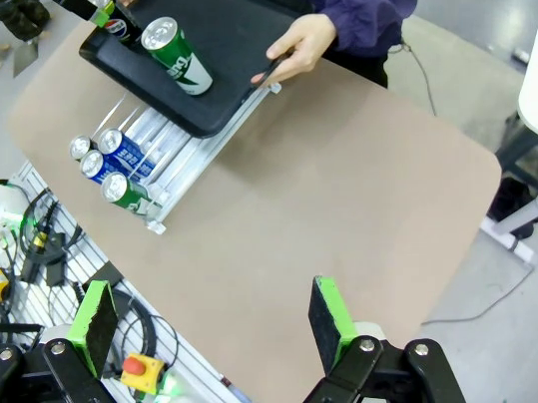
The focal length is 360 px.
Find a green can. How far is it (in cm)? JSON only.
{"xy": [123, 193], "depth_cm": 58.1}
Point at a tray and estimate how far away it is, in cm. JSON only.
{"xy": [232, 16], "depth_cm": 61.2}
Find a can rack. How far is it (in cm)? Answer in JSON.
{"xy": [181, 156], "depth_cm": 72.8}
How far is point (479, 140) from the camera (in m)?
1.339
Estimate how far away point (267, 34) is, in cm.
57.5
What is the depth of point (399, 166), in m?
0.588
